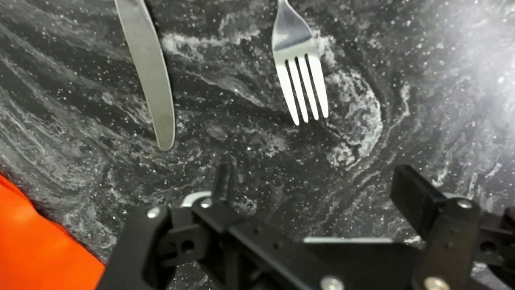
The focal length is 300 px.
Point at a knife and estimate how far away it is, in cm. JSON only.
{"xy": [140, 33], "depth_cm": 18.8}
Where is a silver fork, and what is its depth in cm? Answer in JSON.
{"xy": [294, 46], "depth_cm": 18.2}
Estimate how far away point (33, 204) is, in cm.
24.2
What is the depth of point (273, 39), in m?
0.183
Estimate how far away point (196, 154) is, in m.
0.214
